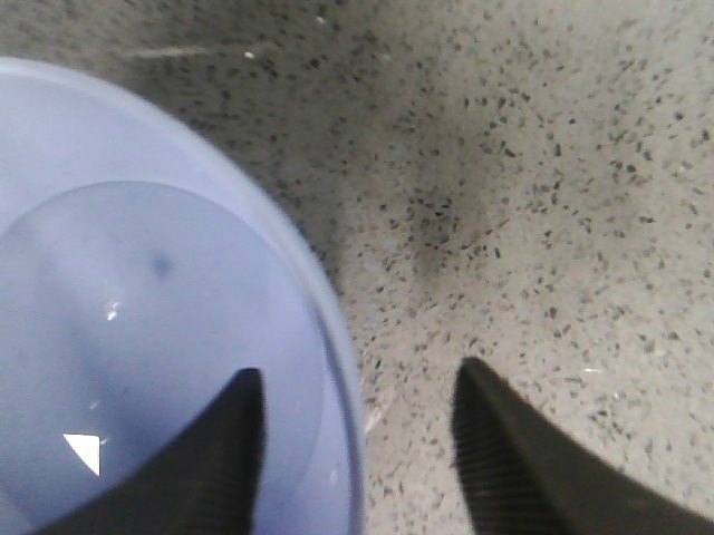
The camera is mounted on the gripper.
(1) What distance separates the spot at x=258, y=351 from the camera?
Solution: Approximately 162 millimetres
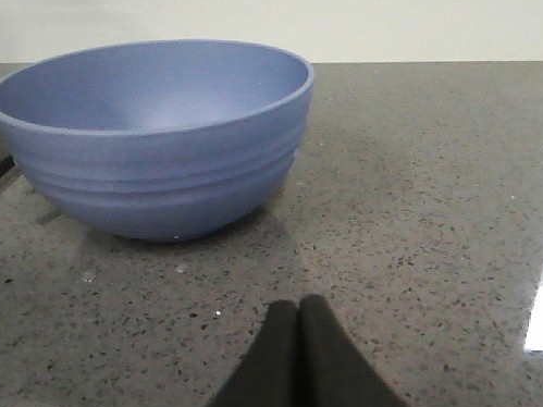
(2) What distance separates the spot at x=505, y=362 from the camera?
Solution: Approximately 189 millimetres
